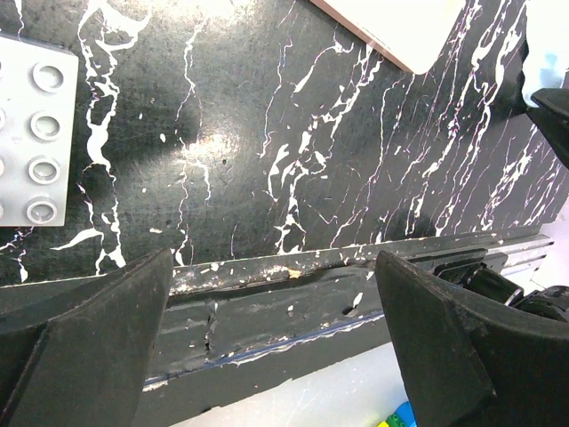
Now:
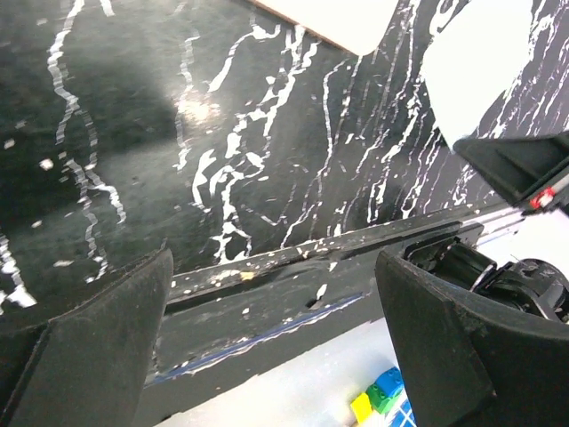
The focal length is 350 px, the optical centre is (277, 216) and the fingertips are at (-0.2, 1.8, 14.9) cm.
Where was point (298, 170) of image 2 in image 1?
[352, 174]
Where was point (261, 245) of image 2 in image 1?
[313, 242]
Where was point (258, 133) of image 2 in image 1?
[325, 135]
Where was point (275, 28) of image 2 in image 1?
[351, 45]
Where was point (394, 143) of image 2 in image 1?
[434, 160]
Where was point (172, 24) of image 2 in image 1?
[275, 32]
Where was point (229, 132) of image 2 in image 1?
[303, 131]
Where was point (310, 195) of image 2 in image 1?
[360, 199]
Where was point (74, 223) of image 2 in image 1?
[171, 194]
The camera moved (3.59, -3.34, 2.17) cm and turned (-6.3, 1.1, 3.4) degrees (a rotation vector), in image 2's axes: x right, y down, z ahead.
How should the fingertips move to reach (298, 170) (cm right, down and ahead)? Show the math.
In image 1: (352, 174)
Lens distortion: small
With the camera's turn undone = (352, 174) rotated by (6.3, -1.1, -3.4) degrees = (343, 130)
Parallax in x = 343 − 298 = 45 px
Pixels from centre = 343 − 277 = 66 px
Depth = (focal length × move right − pixels from centre × move ahead) / parallax = (350 × 3.59 − 66 × 2.17) / 45 = (1256.5 − 143.22) / 45 = 1113.28 / 45 = 24.7 cm
Right of the camera = (x − centre x) × depth / focal length = (298 − 277) × 24.7 / 350 = 1.5 cm
Down from the camera = (y − centre y) × depth / focal length = (170 − 216) × 24.7 / 350 = -3.2 cm
From the fingertips = (right, down, depth) − fingertips = (1.5, -3.2, 24.7) − (-0.2, 1.8, 14.9) = (1.7, -5.0, 9.8) cm
Would the fingertips close on that exact spot? no
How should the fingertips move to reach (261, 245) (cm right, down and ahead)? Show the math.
In image 1: (313, 242)
Lens distortion: small
With the camera's turn undone = (313, 242) rotated by (6.3, -1.1, -3.4) degrees = (306, 201)
Parallax in x = 306 − 261 = 45 px
Pixels from centre = 306 − 277 = 29 px
Depth = (focal length × move right − pixels from centre × move ahead) / parallax = (350 × 3.59 − 29 × 2.17) / 45 = (1256.5 − 62.93) / 45 = 1193.57 / 45 = 26.5 cm
Right of the camera = (x − centre x) × depth / focal length = (261 − 277) × 26.5 / 350 = -1.2 cm
Down from the camera = (y − centre y) × depth / focal length = (245 − 216) × 26.5 / 350 = 2.2 cm
From the fingertips = (right, down, depth) − fingertips = (-1.2, 2.2, 26.5) − (-0.2, 1.8, 14.9) = (-1.0, 0.4, 11.6) cm
Would the fingertips close on that exact spot? no
